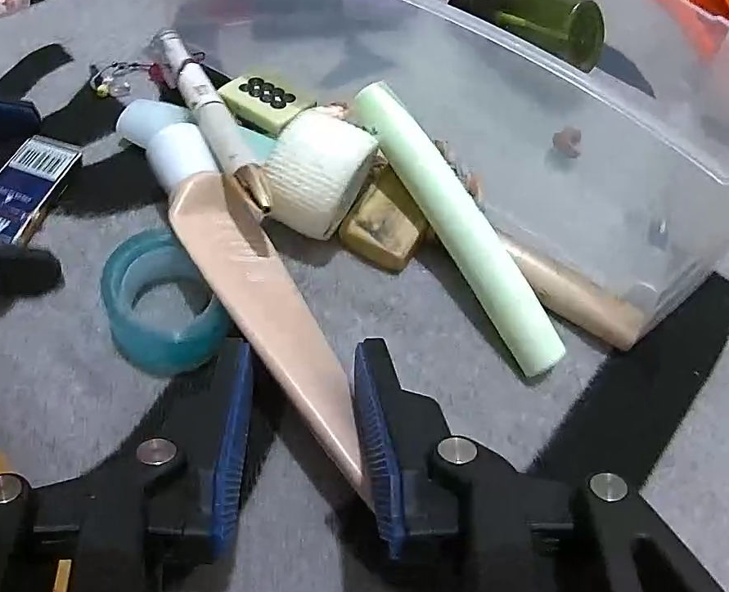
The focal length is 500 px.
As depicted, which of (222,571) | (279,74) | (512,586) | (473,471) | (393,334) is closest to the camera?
(512,586)

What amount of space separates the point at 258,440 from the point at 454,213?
0.284 feet

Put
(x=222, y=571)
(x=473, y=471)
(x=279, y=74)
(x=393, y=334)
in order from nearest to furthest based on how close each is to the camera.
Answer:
(x=473, y=471) < (x=222, y=571) < (x=393, y=334) < (x=279, y=74)

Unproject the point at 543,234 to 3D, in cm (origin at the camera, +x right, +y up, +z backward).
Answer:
(6.2, 2.0, -16.5)

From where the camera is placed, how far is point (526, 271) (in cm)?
16.3

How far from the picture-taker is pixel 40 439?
0.11 m

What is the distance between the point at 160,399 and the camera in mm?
129

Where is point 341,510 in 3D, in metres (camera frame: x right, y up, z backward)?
(-0.004, -0.056, -0.122)

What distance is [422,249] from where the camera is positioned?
17.2cm

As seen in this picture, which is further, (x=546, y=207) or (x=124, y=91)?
(x=124, y=91)

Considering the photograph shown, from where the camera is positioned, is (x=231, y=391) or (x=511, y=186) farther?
(x=511, y=186)

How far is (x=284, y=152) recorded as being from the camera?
0.14 m

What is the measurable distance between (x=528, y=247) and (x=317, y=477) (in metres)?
0.10

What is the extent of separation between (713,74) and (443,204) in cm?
18.9

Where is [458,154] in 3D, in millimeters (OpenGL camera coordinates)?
(32, 46, -163)

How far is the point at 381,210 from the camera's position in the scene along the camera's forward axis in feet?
0.54

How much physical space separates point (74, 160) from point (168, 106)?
0.04 metres

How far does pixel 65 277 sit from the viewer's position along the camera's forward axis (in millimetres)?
142

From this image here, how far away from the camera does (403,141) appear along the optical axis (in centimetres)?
15.3

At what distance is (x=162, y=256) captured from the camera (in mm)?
140

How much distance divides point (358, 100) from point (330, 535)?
5.14 inches

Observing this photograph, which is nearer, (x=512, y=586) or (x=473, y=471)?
(x=512, y=586)

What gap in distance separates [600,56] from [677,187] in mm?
137
